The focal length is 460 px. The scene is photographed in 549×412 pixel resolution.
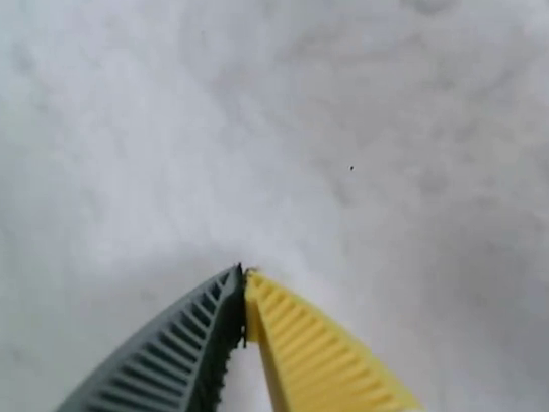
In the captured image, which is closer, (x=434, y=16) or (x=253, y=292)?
(x=253, y=292)

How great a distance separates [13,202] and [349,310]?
4.53 inches

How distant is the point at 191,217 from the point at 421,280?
0.242ft

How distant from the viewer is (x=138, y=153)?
15.1cm

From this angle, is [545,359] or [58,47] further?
[58,47]

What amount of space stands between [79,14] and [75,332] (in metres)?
0.107

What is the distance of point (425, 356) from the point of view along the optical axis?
0.135 metres

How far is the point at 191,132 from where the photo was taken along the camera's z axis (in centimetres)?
15.0

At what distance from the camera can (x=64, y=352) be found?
145mm

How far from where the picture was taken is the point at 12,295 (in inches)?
5.85

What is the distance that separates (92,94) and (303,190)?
3.08 inches

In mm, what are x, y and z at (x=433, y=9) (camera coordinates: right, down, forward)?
(51, -63, 148)

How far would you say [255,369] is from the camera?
0.138 meters

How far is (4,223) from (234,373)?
9.0cm

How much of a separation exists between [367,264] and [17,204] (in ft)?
0.379

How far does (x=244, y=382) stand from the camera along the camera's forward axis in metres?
0.138

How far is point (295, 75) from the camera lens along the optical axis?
0.149m

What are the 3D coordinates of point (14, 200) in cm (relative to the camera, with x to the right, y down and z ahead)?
(-8.6, -0.2, 15.3)

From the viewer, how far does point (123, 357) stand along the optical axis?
0.301ft

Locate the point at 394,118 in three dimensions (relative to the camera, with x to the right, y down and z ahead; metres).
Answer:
(0.038, -0.027, 0.144)
